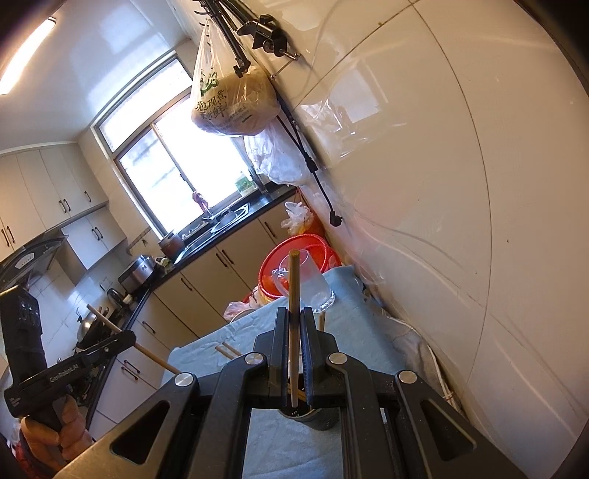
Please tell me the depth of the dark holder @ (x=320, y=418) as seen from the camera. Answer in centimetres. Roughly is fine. 28cm
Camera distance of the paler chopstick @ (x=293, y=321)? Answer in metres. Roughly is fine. 0.12m
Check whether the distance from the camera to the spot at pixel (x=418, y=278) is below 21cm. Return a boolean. false
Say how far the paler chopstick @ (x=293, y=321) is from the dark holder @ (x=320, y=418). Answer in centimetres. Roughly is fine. 27cm
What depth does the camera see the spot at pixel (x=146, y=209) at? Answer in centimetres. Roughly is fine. 195cm
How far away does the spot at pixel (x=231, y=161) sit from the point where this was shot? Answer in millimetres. 1920mm
